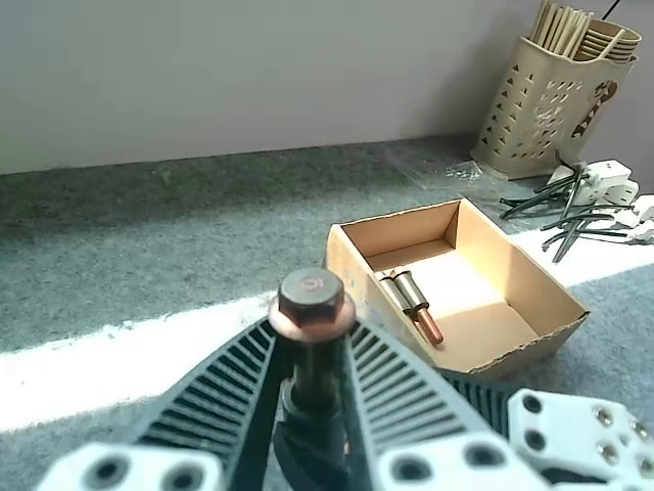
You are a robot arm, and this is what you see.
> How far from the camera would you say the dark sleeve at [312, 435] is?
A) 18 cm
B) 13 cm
B
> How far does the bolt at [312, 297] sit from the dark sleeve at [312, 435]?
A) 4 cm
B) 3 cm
A
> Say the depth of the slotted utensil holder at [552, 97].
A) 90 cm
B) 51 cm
B
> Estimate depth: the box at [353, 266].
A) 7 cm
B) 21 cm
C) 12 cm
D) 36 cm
D
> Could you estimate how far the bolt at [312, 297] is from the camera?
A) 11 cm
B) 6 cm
A
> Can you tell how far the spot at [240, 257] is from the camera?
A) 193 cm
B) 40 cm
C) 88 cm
B
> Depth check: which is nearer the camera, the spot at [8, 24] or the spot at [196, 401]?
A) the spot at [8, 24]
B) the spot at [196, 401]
B
